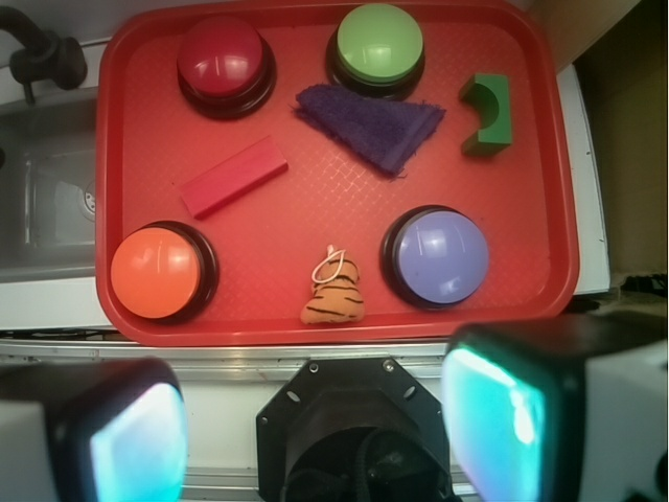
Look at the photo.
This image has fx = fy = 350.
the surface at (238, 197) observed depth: 30 cm
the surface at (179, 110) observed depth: 30 cm
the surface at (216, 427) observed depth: 28 cm
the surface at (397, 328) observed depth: 28 cm
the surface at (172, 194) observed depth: 30 cm
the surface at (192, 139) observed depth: 30 cm
